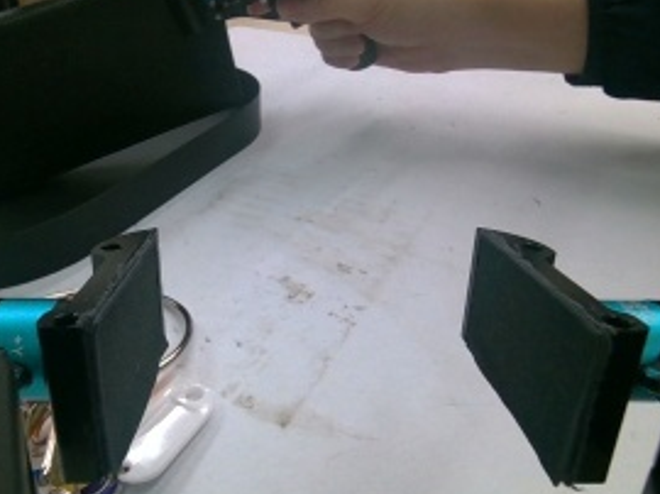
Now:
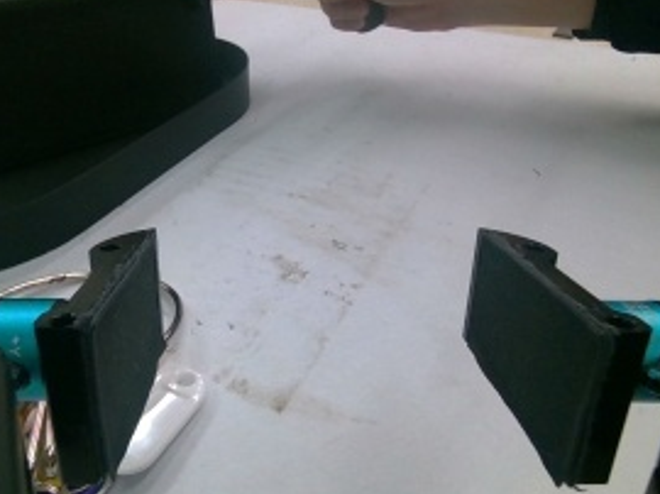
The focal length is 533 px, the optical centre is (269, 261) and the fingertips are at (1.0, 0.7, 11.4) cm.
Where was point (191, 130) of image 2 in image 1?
[204, 154]
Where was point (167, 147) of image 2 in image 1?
[180, 170]
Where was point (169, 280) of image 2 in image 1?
[179, 297]
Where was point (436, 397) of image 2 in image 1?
[435, 416]
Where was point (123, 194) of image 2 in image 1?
[136, 214]
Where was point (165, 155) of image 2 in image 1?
[177, 177]
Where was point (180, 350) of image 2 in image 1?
[189, 366]
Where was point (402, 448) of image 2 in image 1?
[401, 465]
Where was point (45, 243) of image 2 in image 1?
[61, 260]
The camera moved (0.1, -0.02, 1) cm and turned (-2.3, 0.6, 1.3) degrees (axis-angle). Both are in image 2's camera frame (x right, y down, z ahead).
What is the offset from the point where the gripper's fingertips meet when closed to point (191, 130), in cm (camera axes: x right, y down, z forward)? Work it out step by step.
In image 1: (204, 154)
Lens distortion: small
With the camera's turn undone = (204, 154) rotated by (2.3, -0.6, -1.3) degrees = (195, 133)
Disparity in x = 195 - 191 = 4 px, too small to triangulate
Estimated depth ≈ 33.6 cm
Right of the camera = (x - centre x) × depth / focal length = (191 - 269) × 33.6 / 533 = -4.9 cm
Down from the camera = (y - centre y) × depth / focal length = (130 - 261) × 33.6 / 533 = -8.3 cm
Offset = (right, down, depth) - fingertips = (-4.9, -8.3, 33.6) - (1.0, 0.7, 11.4) = (-5.9, -9.0, 22.2) cm
Between the fingers? no
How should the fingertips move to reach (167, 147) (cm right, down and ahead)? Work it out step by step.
In image 1: (180, 170)
Lens distortion: small
With the camera's turn undone = (180, 170) rotated by (2.3, -0.6, -1.3) degrees = (171, 150)
Disparity in x = 171 - 167 = 4 px, too small to triangulate
Estimated depth ≈ 32.0 cm
Right of the camera = (x - centre x) × depth / focal length = (167 - 269) × 32.0 / 533 = -6.1 cm
Down from the camera = (y - centre y) × depth / focal length = (147 - 261) × 32.0 / 533 = -6.8 cm
Offset = (right, down, depth) - fingertips = (-6.1, -6.8, 32.0) - (1.0, 0.7, 11.4) = (-7.1, -7.5, 20.6) cm
Between the fingers? no
